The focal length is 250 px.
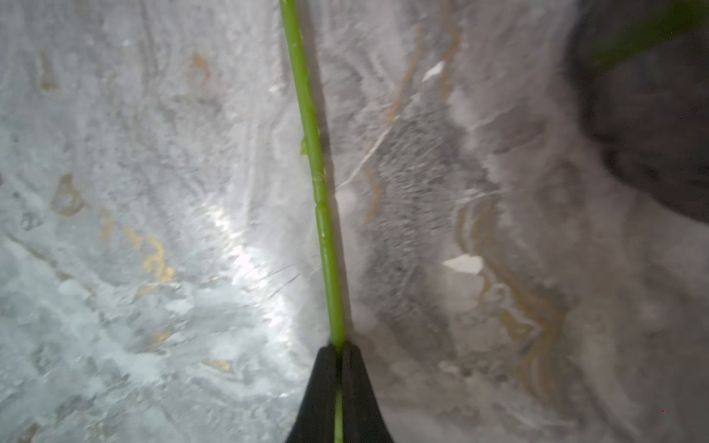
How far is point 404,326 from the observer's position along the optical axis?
95 mm

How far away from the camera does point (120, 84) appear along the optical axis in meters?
0.09

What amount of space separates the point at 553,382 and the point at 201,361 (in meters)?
0.14

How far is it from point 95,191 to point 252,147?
0.221ft

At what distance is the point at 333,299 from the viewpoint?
0.09 metres

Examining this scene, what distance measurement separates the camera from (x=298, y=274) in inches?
3.76

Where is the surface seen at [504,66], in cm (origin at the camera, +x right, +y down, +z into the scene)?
(5.3, -4.6, 8.0)

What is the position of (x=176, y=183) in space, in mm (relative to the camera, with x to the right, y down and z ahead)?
(-63, -12, 95)

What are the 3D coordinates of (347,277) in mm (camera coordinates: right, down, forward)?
(3, 21, 94)

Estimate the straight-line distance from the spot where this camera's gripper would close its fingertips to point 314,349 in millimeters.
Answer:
12

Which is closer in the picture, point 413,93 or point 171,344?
point 413,93

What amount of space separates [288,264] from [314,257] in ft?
0.03

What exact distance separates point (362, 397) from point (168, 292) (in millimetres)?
85

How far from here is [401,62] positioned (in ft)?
0.27

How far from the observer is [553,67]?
7.9cm

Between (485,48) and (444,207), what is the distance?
0.05 metres

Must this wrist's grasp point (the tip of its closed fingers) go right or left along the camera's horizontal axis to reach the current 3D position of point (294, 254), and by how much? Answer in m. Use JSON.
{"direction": "left", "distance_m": 0.018}

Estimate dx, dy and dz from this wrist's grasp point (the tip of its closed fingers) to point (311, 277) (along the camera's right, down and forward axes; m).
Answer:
(-0.012, -0.029, 0.000)

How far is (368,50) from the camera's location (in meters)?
0.08

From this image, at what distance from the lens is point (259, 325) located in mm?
100

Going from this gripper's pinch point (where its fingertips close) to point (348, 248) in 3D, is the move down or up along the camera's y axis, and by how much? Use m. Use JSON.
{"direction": "up", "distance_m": 0.040}

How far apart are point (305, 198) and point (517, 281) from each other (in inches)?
3.20

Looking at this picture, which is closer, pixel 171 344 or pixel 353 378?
pixel 353 378

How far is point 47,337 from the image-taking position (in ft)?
0.36
